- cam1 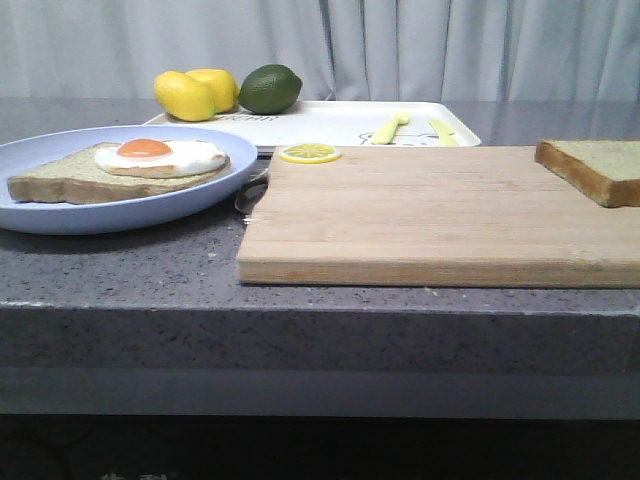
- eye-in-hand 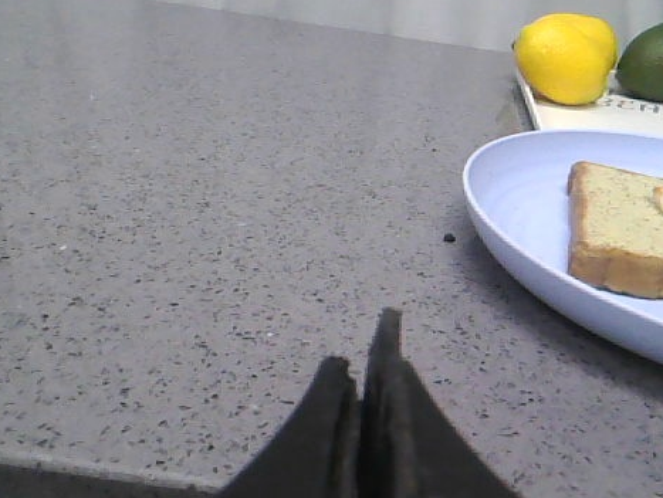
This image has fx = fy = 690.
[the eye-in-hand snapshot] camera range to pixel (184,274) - 27.9 cm
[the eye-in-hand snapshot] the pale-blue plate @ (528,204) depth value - 35.7 cm
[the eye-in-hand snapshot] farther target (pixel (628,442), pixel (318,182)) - pixel (318,182)
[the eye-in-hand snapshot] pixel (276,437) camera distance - 9.1 cm
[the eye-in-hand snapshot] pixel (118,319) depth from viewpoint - 24.9 cm
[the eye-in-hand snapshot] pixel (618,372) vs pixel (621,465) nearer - pixel (621,465)
